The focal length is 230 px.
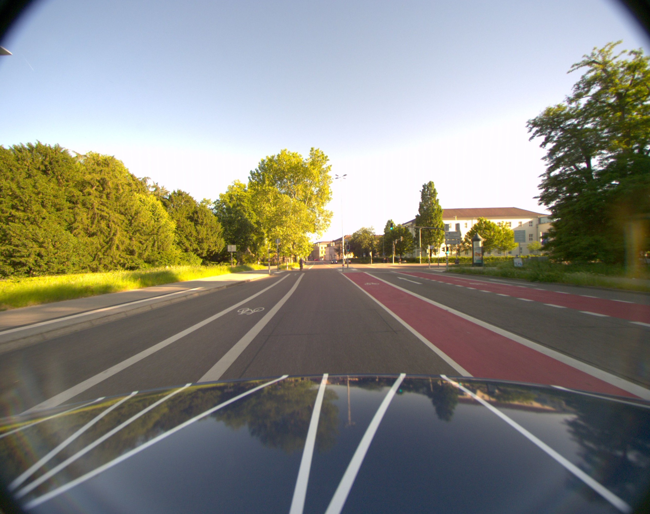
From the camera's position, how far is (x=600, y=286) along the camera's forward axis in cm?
1129

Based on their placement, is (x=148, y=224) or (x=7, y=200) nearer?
(x=7, y=200)

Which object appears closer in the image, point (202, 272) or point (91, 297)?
point (91, 297)

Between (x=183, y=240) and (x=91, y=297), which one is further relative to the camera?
(x=183, y=240)

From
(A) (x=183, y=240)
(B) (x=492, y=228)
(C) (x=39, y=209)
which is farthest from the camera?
(B) (x=492, y=228)

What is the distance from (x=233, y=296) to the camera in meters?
10.9

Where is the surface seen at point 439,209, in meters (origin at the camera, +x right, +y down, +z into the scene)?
(29.30, -12.98, 58.92)

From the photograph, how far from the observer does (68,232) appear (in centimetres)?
2744

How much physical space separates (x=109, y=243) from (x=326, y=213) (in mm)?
39652

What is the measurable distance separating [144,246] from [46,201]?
9705mm

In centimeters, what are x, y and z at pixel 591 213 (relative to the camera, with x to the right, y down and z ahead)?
(2149, -370, 1847)

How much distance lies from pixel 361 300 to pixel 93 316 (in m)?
8.59

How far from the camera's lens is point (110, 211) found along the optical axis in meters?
30.1

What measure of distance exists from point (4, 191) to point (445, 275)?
145 ft

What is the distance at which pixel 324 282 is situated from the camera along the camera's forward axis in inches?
616

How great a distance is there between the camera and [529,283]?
47.9 ft

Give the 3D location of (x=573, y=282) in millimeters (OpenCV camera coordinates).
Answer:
(13482, 1270, 12436)

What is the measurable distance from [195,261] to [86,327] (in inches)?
1633

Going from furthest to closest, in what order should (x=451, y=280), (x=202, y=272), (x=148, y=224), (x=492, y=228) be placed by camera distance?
1. (x=492, y=228)
2. (x=148, y=224)
3. (x=202, y=272)
4. (x=451, y=280)

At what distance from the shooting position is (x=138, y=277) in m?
14.7

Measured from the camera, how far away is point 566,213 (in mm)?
18586

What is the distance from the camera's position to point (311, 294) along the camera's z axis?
417 inches

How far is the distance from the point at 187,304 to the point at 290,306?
14.9ft
